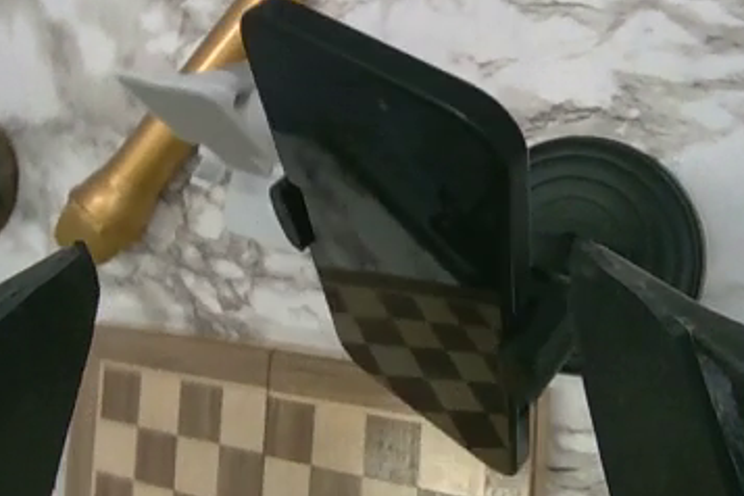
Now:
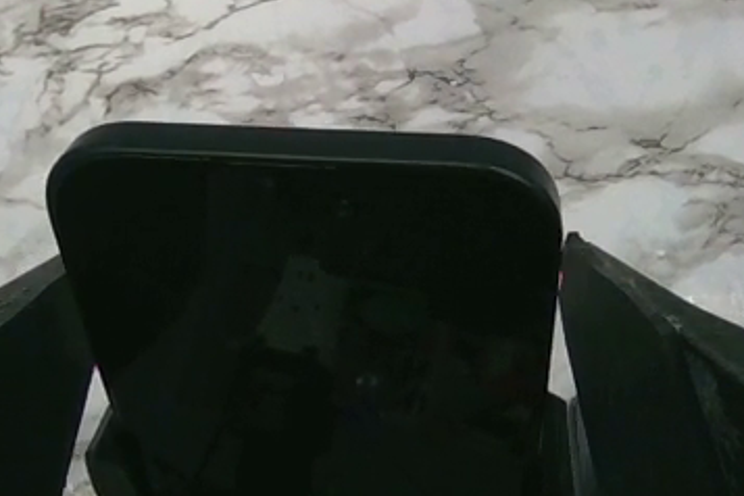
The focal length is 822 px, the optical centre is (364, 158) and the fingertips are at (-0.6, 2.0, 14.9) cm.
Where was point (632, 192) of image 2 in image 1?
out of view
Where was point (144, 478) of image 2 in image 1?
[306, 218]
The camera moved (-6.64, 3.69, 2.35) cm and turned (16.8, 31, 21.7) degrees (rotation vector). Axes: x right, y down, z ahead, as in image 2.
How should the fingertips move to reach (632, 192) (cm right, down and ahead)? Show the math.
Match in image 1: out of view, so can't triangulate
Estimated depth ≈ 37.9 cm
Right of the camera = (x - centre x) · depth / focal length = (632 - 364) · 37.9 / 822 = 12.4 cm
Down from the camera = (y - centre y) · depth / focal length = (192 - 158) · 37.9 / 822 = 1.6 cm
Offset = (right, down, depth) - fingertips = (12.4, 1.6, 37.9) - (-0.6, 2.0, 14.9) = (13.0, -0.4, 23.0) cm
Would the fingertips close on that exact spot? no
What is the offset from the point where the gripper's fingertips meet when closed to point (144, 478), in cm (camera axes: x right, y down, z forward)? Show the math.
Match in image 1: (306, 218)
Lens distortion: small
Without the rotation = (306, 218) rotated by (-16.8, -31, -21.7) degrees = (-136, 640)
Shift in x = -136 - 144 = -280 px
Pixels from centre = -136 - 364 = -500 px
Depth = (focal length · move right - pixels from centre · move ahead) / shift = (822 · (-6.64) - (-500) · 2.35) / (-280) = (-5458.08 - (-1175)) / (-280) = -4283.08 / (-280) = 15.3 cm
Right of the camera = (x - centre x) · depth / focal length = (144 - 364) · 15.3 / 822 = -4.1 cm
Down from the camera = (y - centre y) · depth / focal length = (478 - 158) · 15.3 / 822 = 6.0 cm
Offset = (right, down, depth) - fingertips = (-4.1, 6.0, 15.3) - (-0.6, 2.0, 14.9) = (-3.5, 4.0, 0.4) cm
Would the fingertips close on that exact spot? no
